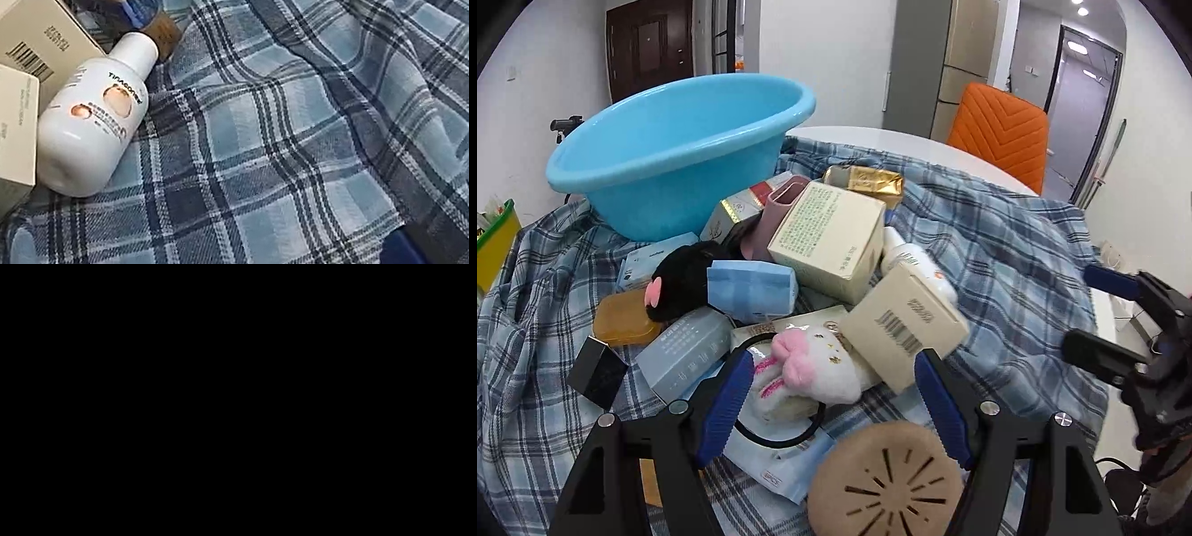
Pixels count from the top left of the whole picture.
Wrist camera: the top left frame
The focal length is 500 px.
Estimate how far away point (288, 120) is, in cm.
23.5
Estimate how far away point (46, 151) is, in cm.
19.3
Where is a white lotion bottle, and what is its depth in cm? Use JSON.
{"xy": [100, 108], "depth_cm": 20.4}
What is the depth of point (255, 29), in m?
0.288
